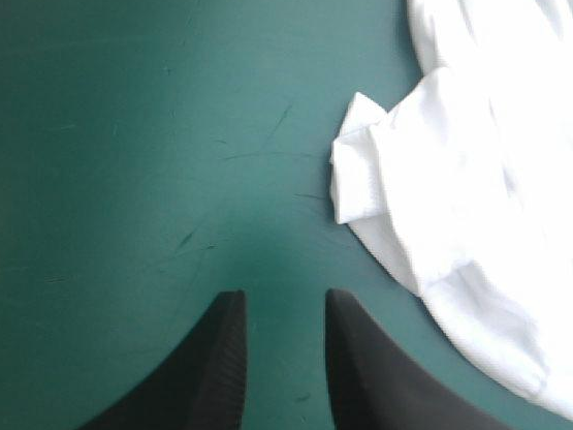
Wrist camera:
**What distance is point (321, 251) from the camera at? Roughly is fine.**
11 in

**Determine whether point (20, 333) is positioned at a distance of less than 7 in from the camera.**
no

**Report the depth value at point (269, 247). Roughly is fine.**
11 in

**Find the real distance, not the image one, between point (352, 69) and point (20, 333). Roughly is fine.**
9 in

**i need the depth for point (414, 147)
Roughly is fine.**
10 in

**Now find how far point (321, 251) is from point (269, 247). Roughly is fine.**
1 in

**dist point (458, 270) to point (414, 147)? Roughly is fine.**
3 in

